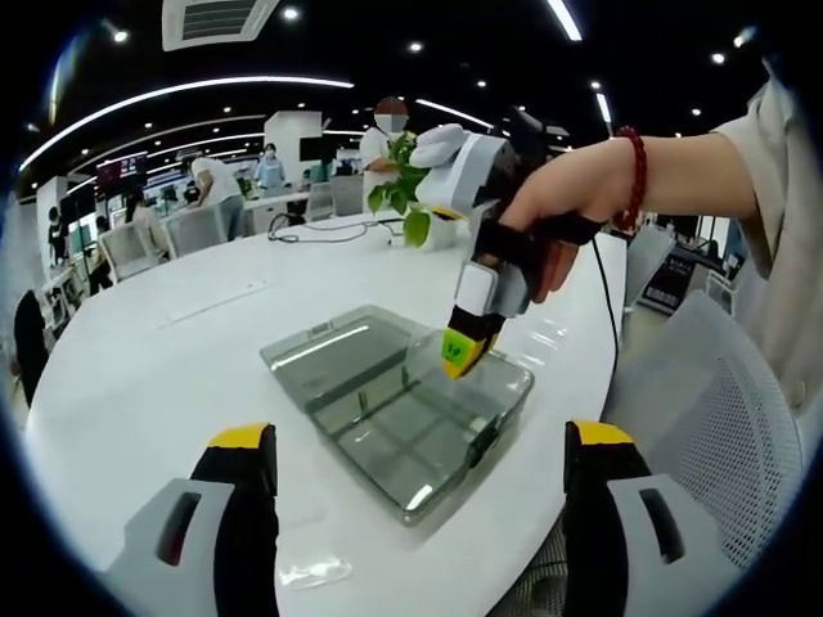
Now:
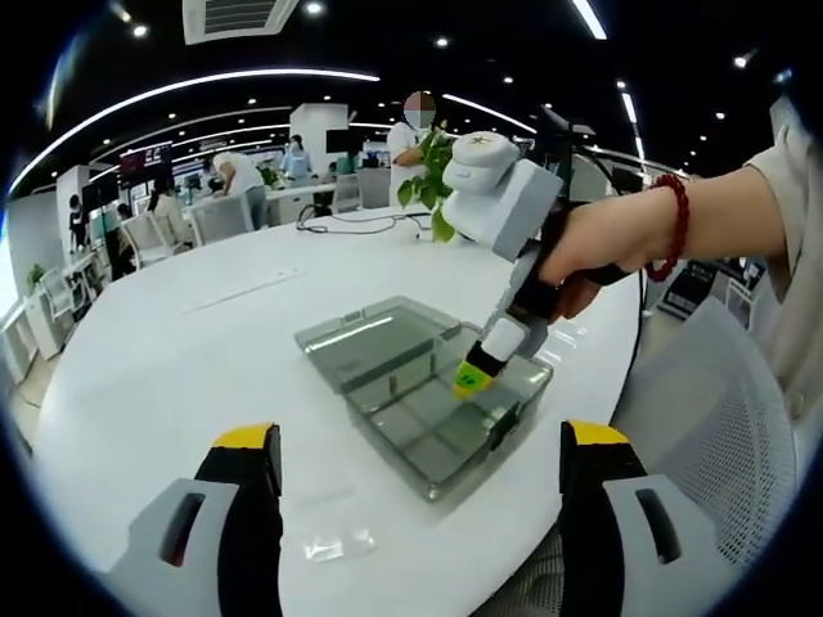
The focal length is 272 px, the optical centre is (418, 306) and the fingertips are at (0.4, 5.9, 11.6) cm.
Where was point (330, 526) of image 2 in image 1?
[305, 553]
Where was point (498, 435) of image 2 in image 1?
[477, 451]
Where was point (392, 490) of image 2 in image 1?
[365, 514]
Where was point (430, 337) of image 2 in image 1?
[402, 347]
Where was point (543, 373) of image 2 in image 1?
[524, 379]
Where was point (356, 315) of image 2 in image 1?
[324, 327]
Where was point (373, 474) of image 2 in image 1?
[344, 498]
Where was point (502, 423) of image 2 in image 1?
[481, 438]
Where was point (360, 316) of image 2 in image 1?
[328, 328]
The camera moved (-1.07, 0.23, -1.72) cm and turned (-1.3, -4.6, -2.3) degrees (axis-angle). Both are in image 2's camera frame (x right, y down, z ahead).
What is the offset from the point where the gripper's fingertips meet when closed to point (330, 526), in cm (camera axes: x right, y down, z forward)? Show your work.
Same point in image 1: (305, 553)
Lens distortion: too large to triangulate
Estimated depth ≈ 13.8 cm
Right of the camera ≈ -6.2 cm
Down from the camera ≈ 15.6 cm
From the fingertips = (right, down, depth) − fingertips = (-6.2, 15.6, 13.8) − (0.4, 5.9, 11.6) = (-6.6, 9.7, 2.2) cm
Between the fingers? no
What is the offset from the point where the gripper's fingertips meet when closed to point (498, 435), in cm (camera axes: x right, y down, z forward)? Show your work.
Same point in image 1: (477, 451)
Lens distortion: too large to triangulate
Estimated depth ≈ 17.7 cm
Right of the camera ≈ 5.9 cm
Down from the camera ≈ 9.4 cm
From the fingertips = (right, down, depth) − fingertips = (5.9, 9.4, 17.7) − (0.4, 5.9, 11.6) = (5.5, 3.5, 6.1) cm
Between the fingers? no
